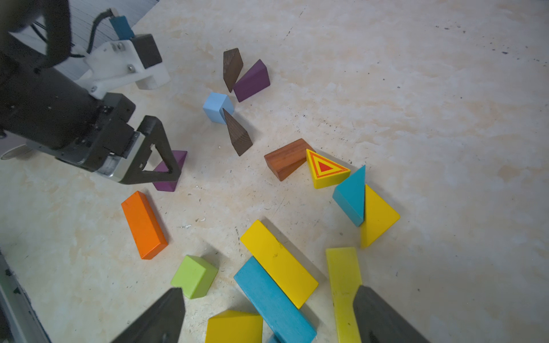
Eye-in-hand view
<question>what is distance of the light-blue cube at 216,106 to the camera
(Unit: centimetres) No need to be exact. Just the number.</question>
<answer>27</answer>
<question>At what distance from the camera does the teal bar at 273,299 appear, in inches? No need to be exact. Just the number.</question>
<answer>7</answer>
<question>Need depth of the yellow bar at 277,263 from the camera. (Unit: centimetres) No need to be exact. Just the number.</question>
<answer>20</answer>
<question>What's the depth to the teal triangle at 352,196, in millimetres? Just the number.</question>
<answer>192</answer>
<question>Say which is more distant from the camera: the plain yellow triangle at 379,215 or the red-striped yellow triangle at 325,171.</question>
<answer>red-striped yellow triangle</answer>
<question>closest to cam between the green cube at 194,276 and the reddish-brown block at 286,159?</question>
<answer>green cube</answer>
